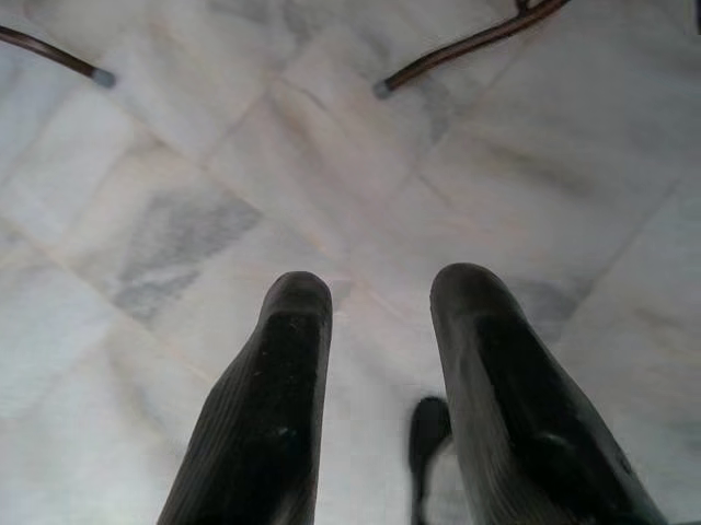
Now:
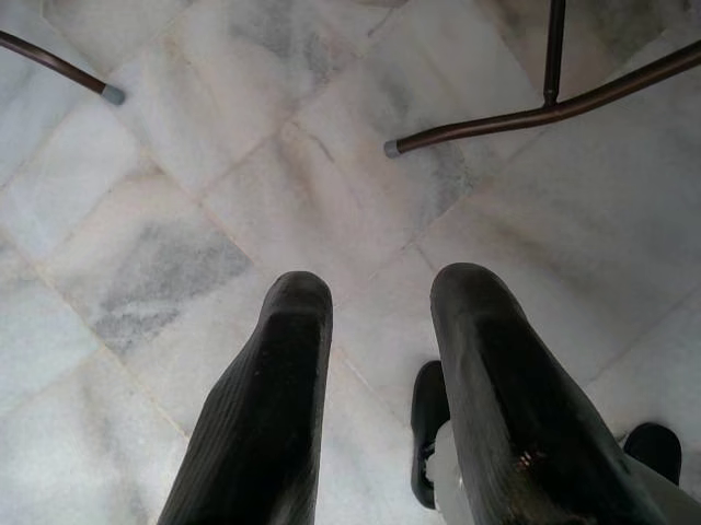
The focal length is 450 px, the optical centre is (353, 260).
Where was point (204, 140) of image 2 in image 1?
[199, 109]
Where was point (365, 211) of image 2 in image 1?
[364, 151]
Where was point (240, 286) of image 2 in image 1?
[254, 237]
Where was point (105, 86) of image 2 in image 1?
[95, 70]
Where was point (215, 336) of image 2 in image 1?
[237, 289]
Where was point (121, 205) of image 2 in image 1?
[125, 180]
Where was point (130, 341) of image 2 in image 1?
[154, 308]
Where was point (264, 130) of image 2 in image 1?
[256, 92]
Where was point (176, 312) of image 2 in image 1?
[196, 272]
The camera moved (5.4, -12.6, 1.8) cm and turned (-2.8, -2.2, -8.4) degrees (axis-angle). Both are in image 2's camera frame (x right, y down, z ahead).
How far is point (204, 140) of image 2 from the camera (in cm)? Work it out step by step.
In image 1: (199, 109)
Lens distortion: small
With the camera's turn undone = (199, 109) rotated by (2.8, 2.2, 8.4) degrees = (241, 66)
Shift in y = 66 - 140 = -74 px
Pixels from centre = 66 - 260 = -194 px
Depth = (focal length * move down - pixels from centre * move ahead) / shift = (450 * (-12.6) - (-194) * 1.8) / (-74) = (-5670 - (-349.2)) / (-74) = -5320.8 / (-74) = 71.9 cm
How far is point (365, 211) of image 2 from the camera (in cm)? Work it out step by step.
In image 1: (364, 151)
Lens distortion: small
With the camera's turn undone = (364, 151) rotated by (2.8, 2.2, 8.4) degrees = (399, 131)
Shift in y = 131 - 211 = -80 px
Pixels from centre = 131 - 260 = -129 px
Depth = (focal length * move down - pixels from centre * move ahead) / shift = (450 * (-12.6) - (-129) * 1.8) / (-80) = (-5670 - (-232.2)) / (-80) = -5437.8 / (-80) = 68.0 cm
